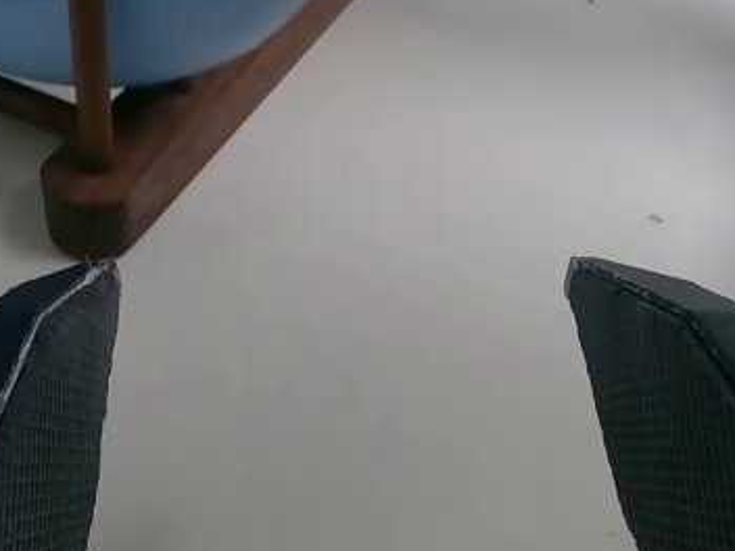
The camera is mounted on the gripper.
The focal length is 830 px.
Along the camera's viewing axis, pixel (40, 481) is 72 millimeters out.
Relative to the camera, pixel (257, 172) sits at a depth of 236 millimeters.
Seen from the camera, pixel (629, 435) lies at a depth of 94 millimeters.
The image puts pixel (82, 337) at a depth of 88 millimeters.
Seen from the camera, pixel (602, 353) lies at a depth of 101 millimeters.
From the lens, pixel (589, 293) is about 104 millimeters away.
